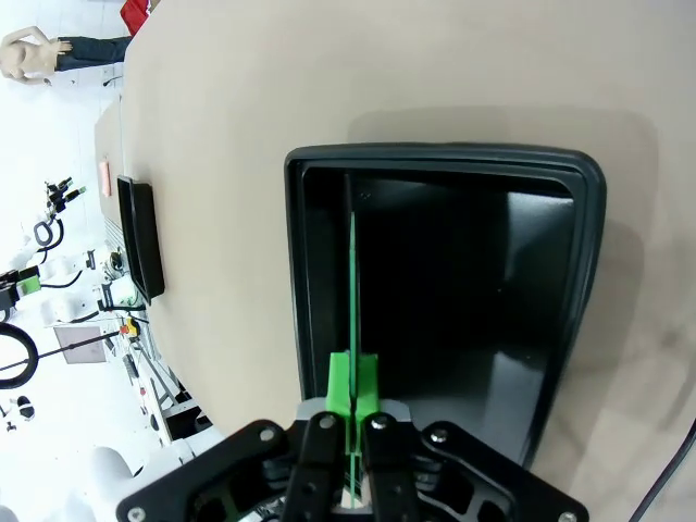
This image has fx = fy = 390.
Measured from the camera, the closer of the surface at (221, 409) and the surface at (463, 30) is the surface at (463, 30).
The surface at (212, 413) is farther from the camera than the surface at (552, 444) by 37 cm.
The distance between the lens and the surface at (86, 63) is 200 cm.
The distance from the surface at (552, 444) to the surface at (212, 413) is 48 cm.
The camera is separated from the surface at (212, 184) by 32 cm.
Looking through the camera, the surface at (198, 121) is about 32 cm away.
